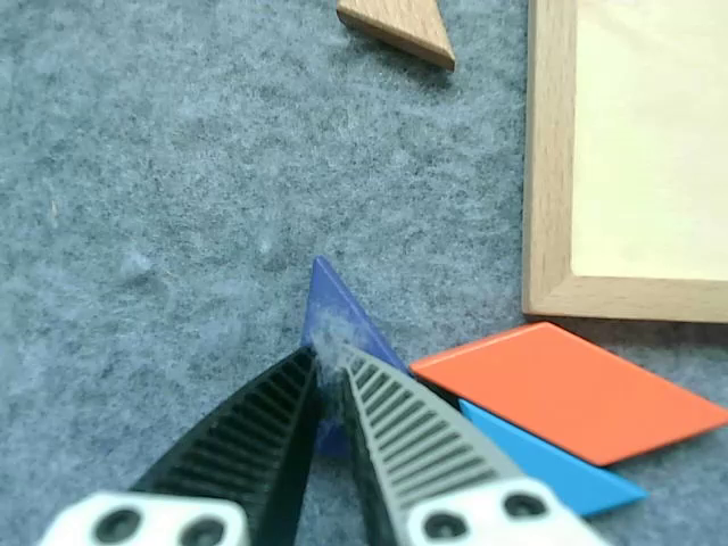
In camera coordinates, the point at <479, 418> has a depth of 5 inches.
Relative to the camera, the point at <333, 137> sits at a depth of 5 inches.
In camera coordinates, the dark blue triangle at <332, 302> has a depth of 5 inches.
